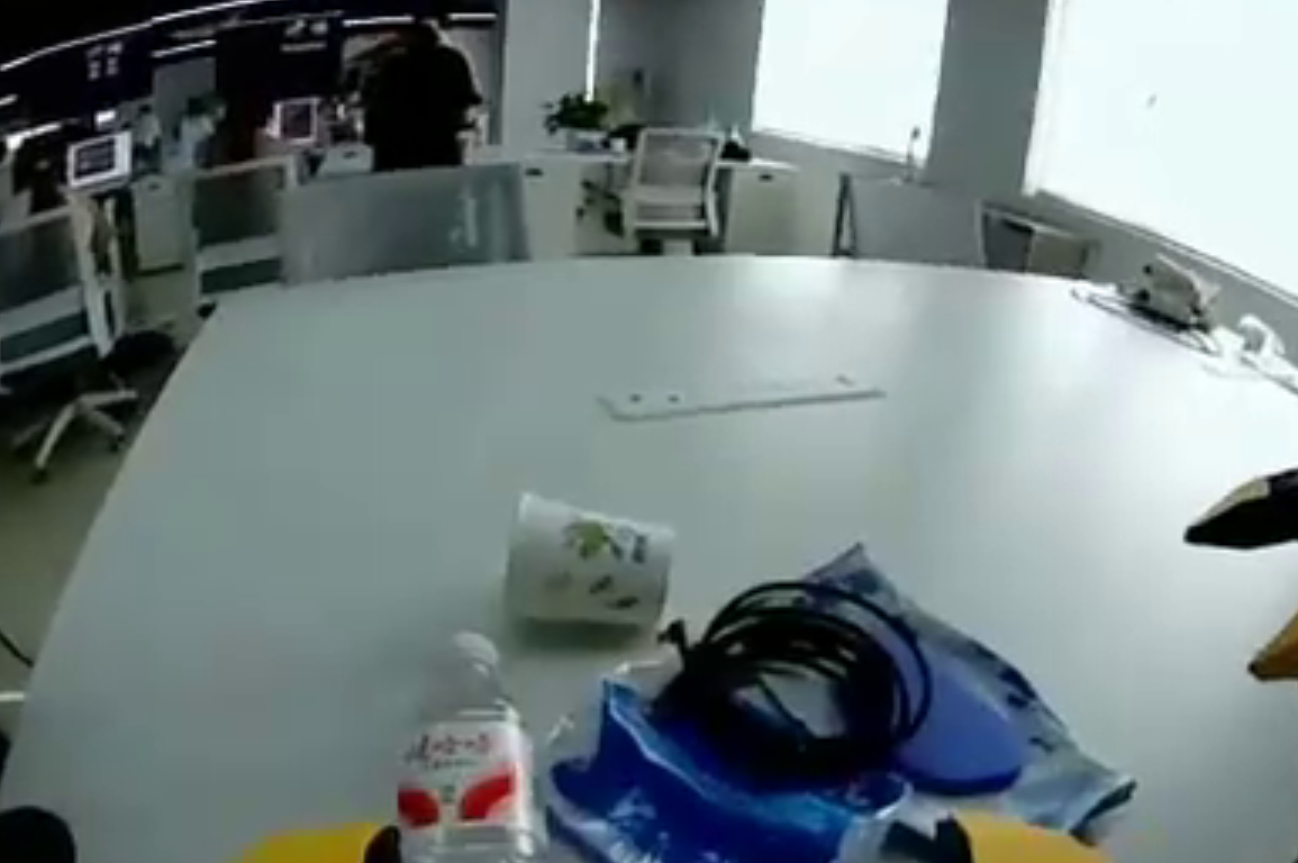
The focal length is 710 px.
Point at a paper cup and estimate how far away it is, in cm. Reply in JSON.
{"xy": [574, 561], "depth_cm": 35.0}
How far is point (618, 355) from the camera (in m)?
0.736
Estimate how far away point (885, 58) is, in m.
3.146
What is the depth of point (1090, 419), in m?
0.726
